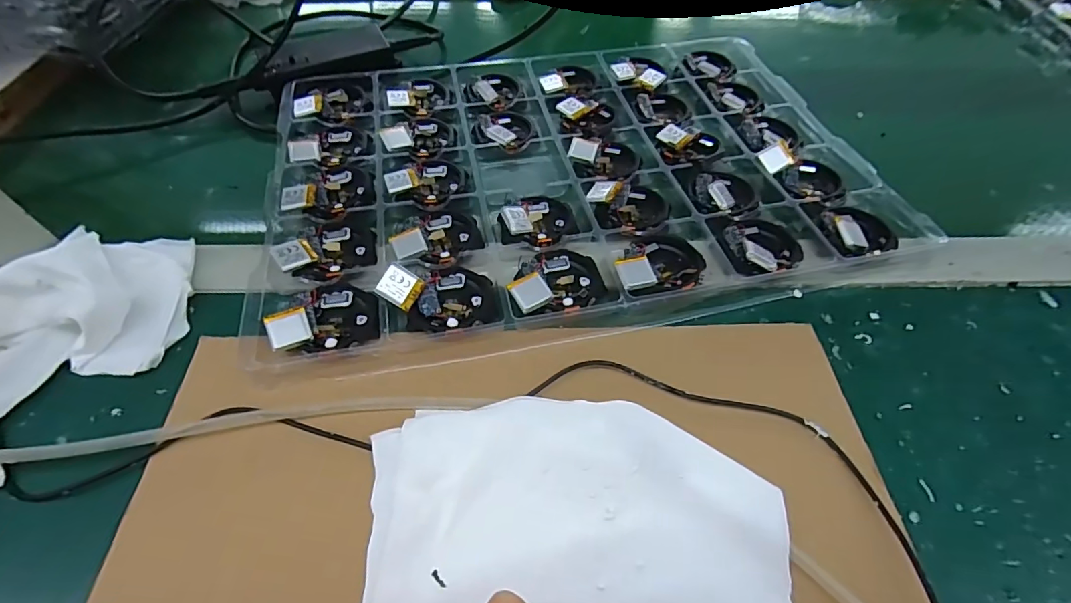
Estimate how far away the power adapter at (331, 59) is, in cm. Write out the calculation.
Edges: (248, 76), (391, 49)
Actual span ≈ 13.4 cm
Span in pixels = √((391 − 248)² + (76 − 49)²) = 146 px
Focal length ≈ 480 px
Depth = focal length × actual span ÷ span in pixels = 480 × 13.4 ÷ 146 = 44.1 cm
